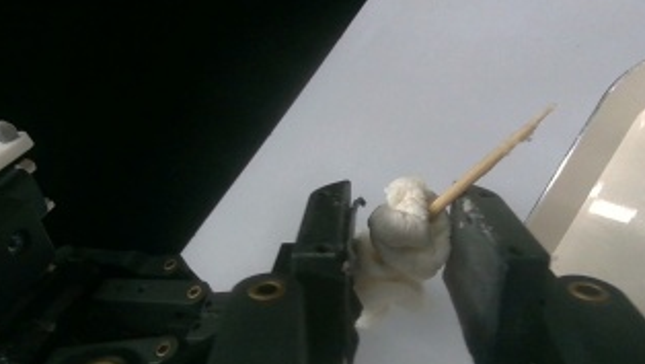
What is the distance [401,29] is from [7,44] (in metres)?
0.743

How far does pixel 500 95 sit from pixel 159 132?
2.441ft

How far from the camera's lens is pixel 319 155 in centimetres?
37.1

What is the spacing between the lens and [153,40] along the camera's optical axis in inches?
32.43

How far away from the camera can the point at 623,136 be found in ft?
0.610

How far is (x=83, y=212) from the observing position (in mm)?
915

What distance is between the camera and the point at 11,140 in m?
0.160

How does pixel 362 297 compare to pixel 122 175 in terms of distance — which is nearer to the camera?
pixel 362 297

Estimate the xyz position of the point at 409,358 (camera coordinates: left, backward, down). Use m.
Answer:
(-0.042, -0.208, 0.084)

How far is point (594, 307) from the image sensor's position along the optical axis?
2.51 inches

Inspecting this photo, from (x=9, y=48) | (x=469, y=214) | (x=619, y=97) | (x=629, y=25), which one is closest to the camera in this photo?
(x=469, y=214)

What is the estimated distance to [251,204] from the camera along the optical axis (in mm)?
412

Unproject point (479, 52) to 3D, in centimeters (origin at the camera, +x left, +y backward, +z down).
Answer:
(-10.5, -29.4, -8.7)

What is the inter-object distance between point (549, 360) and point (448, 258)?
3.7 cm

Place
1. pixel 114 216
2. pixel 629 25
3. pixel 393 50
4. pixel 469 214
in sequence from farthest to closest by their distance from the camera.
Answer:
1. pixel 114 216
2. pixel 393 50
3. pixel 629 25
4. pixel 469 214

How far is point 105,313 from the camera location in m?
0.172

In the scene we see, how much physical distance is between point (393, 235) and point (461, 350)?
0.418 feet

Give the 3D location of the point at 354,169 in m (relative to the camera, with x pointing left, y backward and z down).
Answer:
(-0.024, -0.325, -0.009)

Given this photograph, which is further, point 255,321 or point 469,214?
point 469,214

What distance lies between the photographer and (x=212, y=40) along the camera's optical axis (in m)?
0.837

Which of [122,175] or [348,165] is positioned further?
[122,175]

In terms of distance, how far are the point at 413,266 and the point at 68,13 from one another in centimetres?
89.1

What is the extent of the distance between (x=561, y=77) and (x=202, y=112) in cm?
73.8
